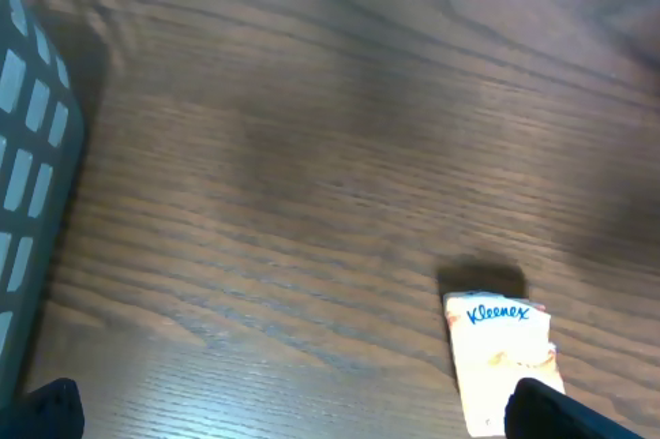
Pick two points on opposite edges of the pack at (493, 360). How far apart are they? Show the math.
Actual span ≈ 5.3 cm
Edge pixels: (454, 368), (555, 348)
Apparent span = sqrt((555 - 454)^2 + (368 - 348)^2) = 103 px
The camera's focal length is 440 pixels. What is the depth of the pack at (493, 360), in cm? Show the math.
Depth = focal length * actual span / apparent span = 440 * 5.3 / 103 = 22.6 cm
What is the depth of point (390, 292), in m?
0.261
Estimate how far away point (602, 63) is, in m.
0.277
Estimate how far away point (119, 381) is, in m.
0.254
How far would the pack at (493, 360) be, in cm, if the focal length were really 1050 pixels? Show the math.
Depth = focal length * actual span / apparent span = 1050 * 5.3 / 103 = 54.0 cm
